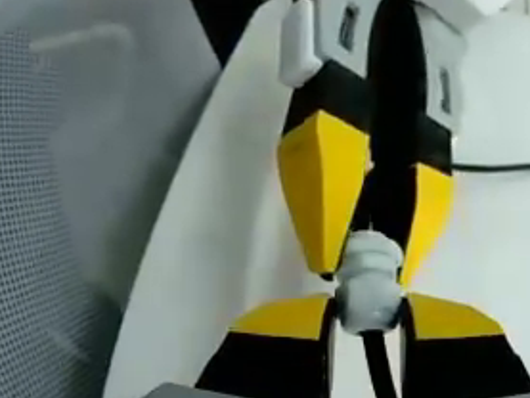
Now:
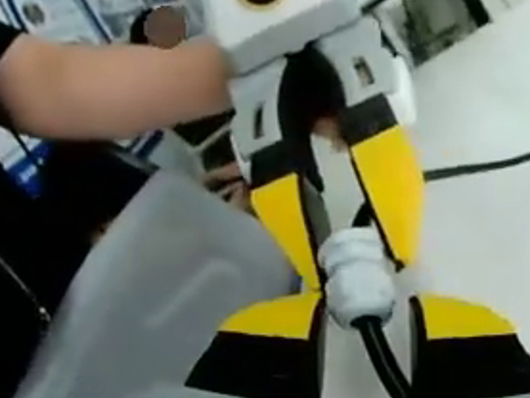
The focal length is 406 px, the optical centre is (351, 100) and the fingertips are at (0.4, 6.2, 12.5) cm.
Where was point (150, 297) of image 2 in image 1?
[43, 28]
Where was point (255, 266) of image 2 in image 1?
[155, 52]
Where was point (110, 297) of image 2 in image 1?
[12, 17]
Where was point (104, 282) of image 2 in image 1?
out of view
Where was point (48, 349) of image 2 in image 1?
out of view
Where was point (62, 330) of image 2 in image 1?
out of view
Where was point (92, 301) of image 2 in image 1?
out of view
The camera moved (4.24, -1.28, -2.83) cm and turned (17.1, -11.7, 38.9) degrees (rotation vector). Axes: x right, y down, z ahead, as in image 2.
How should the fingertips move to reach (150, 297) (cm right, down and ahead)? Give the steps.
Same point in image 1: (43, 28)
Lens distortion: too large to triangulate
Depth by eye ≈ 26.4 cm
Right of the camera ≈ -15.9 cm
Down from the camera ≈ 15.6 cm
From the fingertips = (right, down, depth) - fingertips = (-15.9, 15.6, 26.4) - (0.4, 6.2, 12.5) = (-16.3, 9.4, 13.9) cm
Between the fingers? no
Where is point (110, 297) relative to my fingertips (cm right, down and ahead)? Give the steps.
Same point in image 1: (12, 17)
Lens distortion: too large to triangulate
Depth by eye ≈ 24.4 cm
Right of the camera ≈ -18.5 cm
Down from the camera ≈ 15.1 cm
From the fingertips = (right, down, depth) - fingertips = (-18.5, 15.1, 24.4) - (0.4, 6.2, 12.5) = (-18.9, 8.9, 11.9) cm
Between the fingers? no
